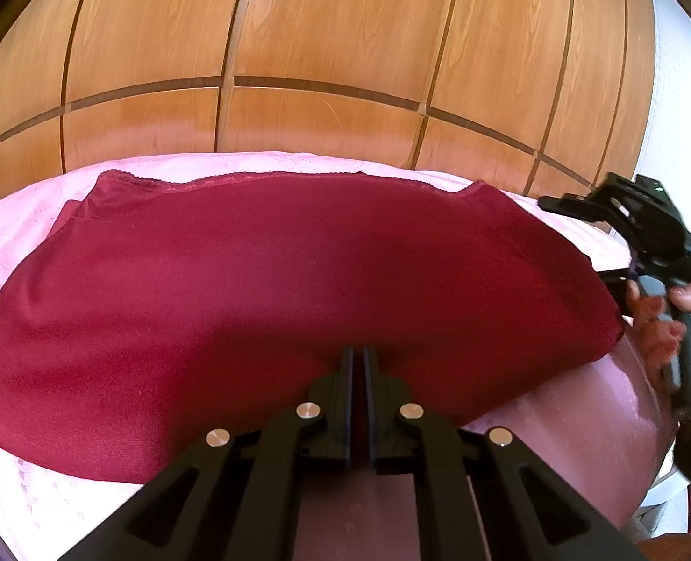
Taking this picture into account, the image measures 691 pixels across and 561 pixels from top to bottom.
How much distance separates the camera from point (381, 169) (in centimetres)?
46.4

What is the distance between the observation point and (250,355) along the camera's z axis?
116 mm

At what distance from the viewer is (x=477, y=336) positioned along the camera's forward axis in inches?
5.54

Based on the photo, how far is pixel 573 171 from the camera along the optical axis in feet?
2.231

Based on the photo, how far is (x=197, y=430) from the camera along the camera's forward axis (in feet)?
0.279

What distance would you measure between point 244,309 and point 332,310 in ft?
0.143

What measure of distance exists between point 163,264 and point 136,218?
7.3cm

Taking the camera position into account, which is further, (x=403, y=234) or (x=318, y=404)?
(x=403, y=234)

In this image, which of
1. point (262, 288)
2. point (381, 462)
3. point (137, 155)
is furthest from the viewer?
point (137, 155)

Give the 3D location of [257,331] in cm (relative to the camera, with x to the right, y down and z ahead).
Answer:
(-4.0, 2.3, 12.5)

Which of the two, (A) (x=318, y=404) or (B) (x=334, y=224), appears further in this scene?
(B) (x=334, y=224)

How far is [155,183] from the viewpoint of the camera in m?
0.208

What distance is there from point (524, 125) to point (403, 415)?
31.43 inches

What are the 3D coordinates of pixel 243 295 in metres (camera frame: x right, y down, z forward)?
(-0.052, 0.007, 0.139)

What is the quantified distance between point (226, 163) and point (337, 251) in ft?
0.999

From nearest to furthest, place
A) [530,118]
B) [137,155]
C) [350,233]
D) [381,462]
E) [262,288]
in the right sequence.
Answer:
[381,462]
[262,288]
[350,233]
[137,155]
[530,118]

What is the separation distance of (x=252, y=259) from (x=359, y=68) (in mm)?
486

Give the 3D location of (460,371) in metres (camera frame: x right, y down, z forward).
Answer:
(0.054, 0.043, 0.124)

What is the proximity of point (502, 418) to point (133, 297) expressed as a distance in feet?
0.675

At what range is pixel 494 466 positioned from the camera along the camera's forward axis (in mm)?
52

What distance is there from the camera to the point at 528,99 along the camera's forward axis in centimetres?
51.0

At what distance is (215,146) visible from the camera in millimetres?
471

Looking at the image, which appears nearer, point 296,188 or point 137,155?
point 296,188
